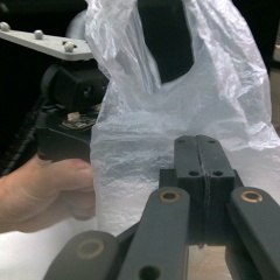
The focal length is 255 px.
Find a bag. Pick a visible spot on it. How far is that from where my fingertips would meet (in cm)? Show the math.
Where the fingertips would meet: pixel (192, 154), depth ≈ 11.2 cm
Bag: pixel (188, 99), depth ≈ 15.0 cm
Ahead = object depth − fingertip depth = 15.0 − 11.2 = 3.8 cm
Right of the fingertips ≈ 0.1 cm
Down from the fingertips ≈ -3.0 cm
Total distance = √(ahead² + right² + down²) = √(3.8² + 0.1² + (-3.0)²) = 4.8 cm
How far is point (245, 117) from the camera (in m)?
0.148
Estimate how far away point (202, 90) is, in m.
0.149
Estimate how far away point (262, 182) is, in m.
0.130
